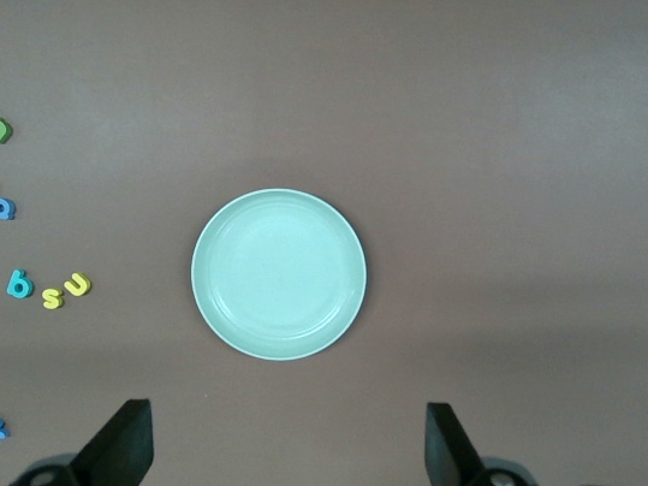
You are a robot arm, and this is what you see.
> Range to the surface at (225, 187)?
The surface at (225, 187) appears at a camera distance of 54.4 centimeters.
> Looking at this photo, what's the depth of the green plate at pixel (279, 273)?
The camera is separated from the green plate at pixel (279, 273) by 55.0 centimeters.
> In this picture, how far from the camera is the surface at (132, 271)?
The surface at (132, 271) sits 55.9 centimeters from the camera.
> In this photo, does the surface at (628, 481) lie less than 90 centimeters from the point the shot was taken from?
Yes.
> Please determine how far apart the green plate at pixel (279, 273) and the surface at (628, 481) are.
From the green plate at pixel (279, 273) to the surface at (628, 481) it is 51.0 centimeters.
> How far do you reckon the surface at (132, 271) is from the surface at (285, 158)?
In the real scene, the surface at (132, 271) and the surface at (285, 158) are separated by 22.9 centimeters, point to point.
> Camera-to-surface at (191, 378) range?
The surface at (191, 378) has a depth from the camera of 57.4 centimeters.
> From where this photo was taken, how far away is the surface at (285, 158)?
The camera is separated from the surface at (285, 158) by 53.9 centimeters.
